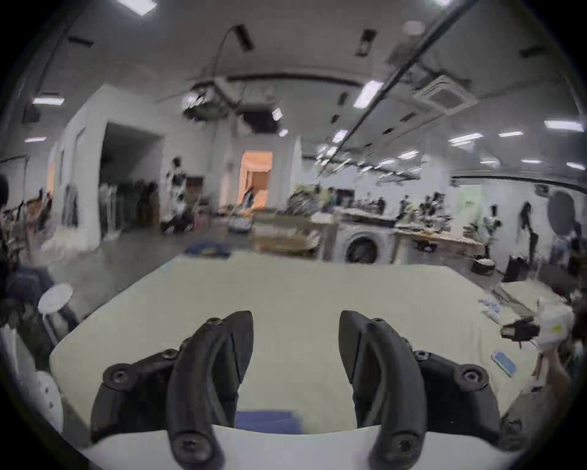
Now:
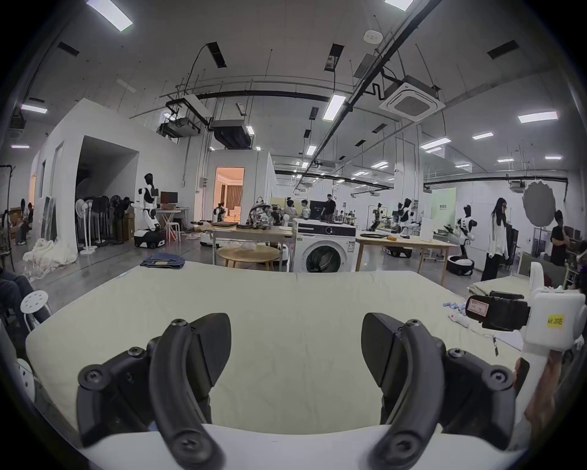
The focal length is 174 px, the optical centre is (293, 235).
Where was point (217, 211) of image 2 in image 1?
[247, 196]
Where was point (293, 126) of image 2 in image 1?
[321, 111]
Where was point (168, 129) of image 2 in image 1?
[194, 112]
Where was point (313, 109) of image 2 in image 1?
[343, 94]
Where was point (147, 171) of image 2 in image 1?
[174, 155]
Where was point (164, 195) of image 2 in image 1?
[190, 179]
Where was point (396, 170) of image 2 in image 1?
[423, 161]
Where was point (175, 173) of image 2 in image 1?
[201, 158]
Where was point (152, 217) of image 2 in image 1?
[179, 202]
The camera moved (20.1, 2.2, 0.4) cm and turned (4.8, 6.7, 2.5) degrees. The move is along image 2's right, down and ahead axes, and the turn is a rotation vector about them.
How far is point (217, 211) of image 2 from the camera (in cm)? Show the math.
Match in image 1: (247, 196)
Lens distortion: small
Without the rotation = (247, 196) rotated by (-4.8, -6.7, -2.5) degrees = (224, 212)
Parallax in x = 224 − 217 = 7 px, too small to triangulate
Depth by eye ≈ 345.6 cm
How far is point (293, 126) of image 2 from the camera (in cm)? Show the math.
Match in image 1: (321, 111)
Lens distortion: too large to triangulate
Depth by eye ≈ 766.3 cm
